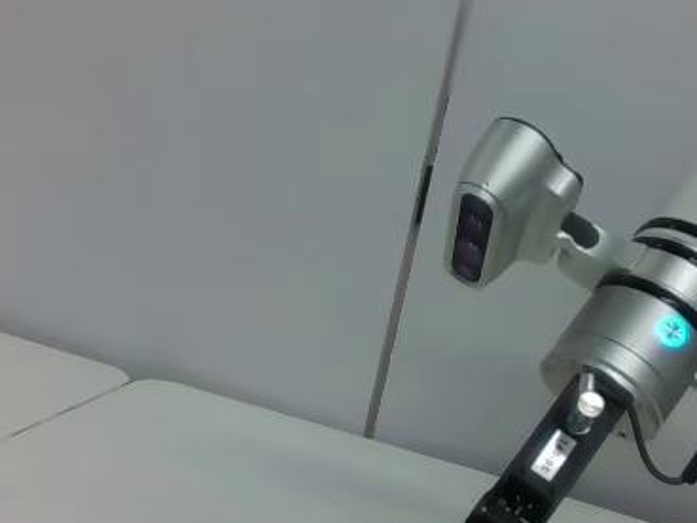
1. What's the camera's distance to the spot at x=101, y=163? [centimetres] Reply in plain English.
The spot at x=101, y=163 sits 86.0 cm from the camera.
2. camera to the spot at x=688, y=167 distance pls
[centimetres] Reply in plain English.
Along the camera's viewing axis, the spot at x=688, y=167 is 77.0 cm out.
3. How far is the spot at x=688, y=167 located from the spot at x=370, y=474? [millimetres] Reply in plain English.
The real-world distance between the spot at x=688, y=167 and the spot at x=370, y=474 is approximately 289 mm.
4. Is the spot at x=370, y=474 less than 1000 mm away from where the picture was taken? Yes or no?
yes
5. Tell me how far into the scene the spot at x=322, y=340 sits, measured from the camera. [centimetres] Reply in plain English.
The range from the camera to the spot at x=322, y=340 is 83.8 cm.
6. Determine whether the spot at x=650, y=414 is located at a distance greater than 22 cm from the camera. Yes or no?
yes
